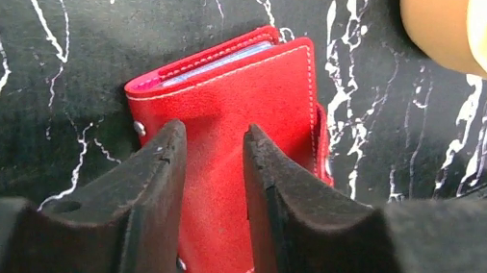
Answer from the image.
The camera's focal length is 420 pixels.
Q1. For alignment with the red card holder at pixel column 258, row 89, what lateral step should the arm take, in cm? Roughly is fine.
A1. 2 cm right

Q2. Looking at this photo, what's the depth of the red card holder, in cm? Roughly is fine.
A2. roughly 16 cm

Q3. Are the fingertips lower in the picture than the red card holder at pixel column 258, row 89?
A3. yes

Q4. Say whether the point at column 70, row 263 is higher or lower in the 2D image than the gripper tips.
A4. lower

